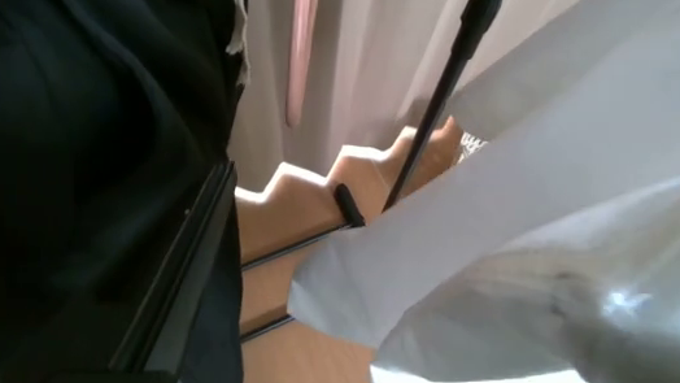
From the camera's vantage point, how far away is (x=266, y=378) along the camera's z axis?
99.3cm

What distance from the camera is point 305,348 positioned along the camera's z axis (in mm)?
1038

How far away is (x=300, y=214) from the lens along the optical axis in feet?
3.907

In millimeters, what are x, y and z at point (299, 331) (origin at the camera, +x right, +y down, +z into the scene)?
(-101, 347, 1055)

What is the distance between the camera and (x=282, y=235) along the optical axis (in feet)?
3.782

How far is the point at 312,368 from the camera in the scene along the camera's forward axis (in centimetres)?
101.8

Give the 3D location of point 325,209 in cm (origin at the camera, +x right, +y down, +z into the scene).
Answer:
(-4.2, 5.1, 120.8)

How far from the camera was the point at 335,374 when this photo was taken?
101.6 cm

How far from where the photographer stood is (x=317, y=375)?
3.311ft

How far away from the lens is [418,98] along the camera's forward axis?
3.310 feet

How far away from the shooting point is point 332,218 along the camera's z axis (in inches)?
47.15
